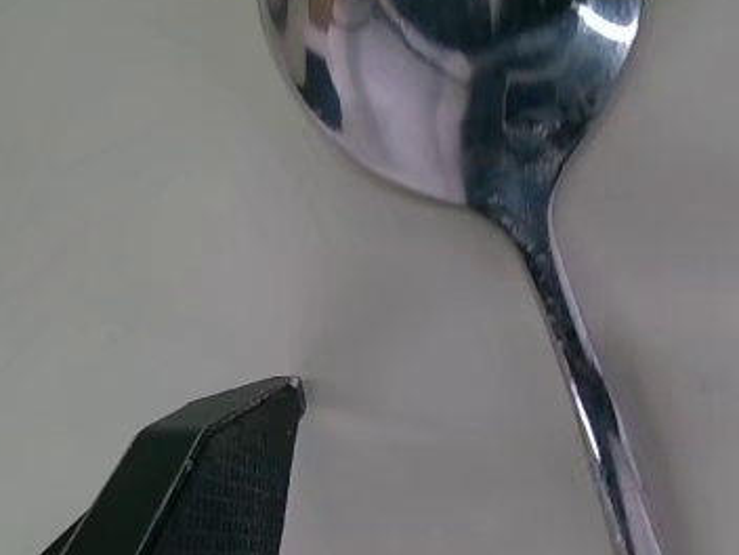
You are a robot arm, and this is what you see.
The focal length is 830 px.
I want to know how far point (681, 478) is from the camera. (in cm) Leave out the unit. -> 11
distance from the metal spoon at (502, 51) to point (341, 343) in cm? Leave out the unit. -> 4
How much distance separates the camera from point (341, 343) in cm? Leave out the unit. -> 11
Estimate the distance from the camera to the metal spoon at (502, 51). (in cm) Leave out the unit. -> 10
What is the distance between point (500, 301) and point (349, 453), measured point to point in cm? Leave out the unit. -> 3
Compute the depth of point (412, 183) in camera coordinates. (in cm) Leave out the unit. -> 11
